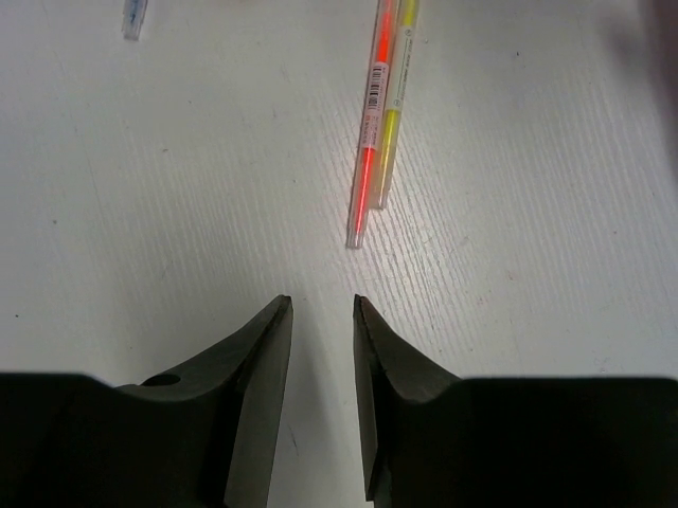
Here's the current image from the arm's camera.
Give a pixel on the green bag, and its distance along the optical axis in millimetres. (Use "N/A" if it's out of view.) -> N/A
Where in the image do you see a thin orange-pink pen, and how far from the camera (in millimetres)? (Use "N/A" if it's out of view.) -> 373,127, 224 millimetres
